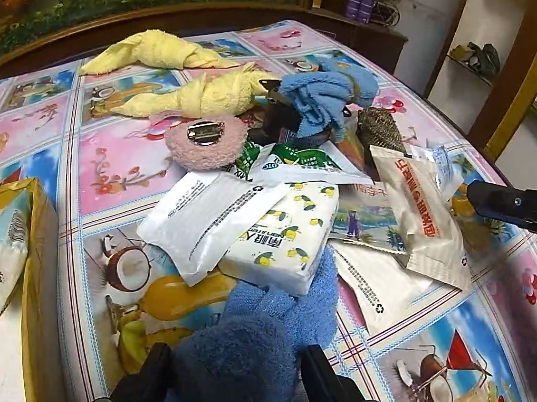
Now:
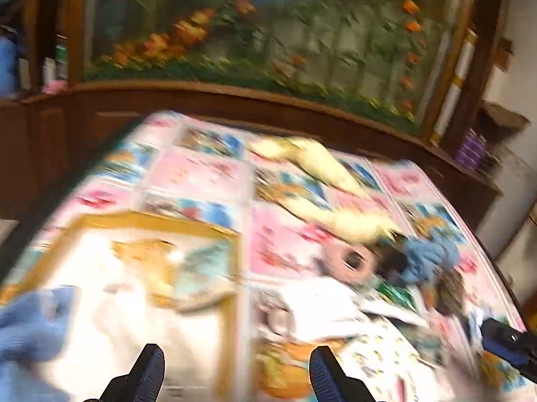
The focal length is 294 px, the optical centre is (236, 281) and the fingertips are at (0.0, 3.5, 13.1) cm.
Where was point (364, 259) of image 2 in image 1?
[223, 125]
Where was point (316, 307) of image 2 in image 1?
[180, 224]
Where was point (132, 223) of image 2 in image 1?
out of view
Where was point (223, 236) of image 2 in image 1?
[21, 190]
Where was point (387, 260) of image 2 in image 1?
[271, 122]
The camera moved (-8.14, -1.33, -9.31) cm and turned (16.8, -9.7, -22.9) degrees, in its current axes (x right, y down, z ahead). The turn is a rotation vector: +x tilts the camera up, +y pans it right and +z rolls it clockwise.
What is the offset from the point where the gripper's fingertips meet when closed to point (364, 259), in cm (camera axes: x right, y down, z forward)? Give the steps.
Match in image 1: (223, 125)
Lens distortion: too large to triangulate
Depth: about 28.5 cm
Right of the camera: about 13.4 cm
Down from the camera: about -2.3 cm
From the fingertips = (right, down, depth) - fingertips = (13.4, -2.3, 28.5) - (0.0, 3.5, 13.1) = (13.4, -5.8, 15.4) cm
Between the fingers? no
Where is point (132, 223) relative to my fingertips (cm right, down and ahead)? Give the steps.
Match in image 1: out of view, so can't triangulate
Depth: about 29.4 cm
Right of the camera: about -11.0 cm
Down from the camera: about -6.1 cm
From the fingertips = (right, down, depth) - fingertips = (-11.0, -6.1, 29.4) - (0.0, 3.5, 13.1) = (-11.0, -9.6, 16.3) cm
Between the fingers? no
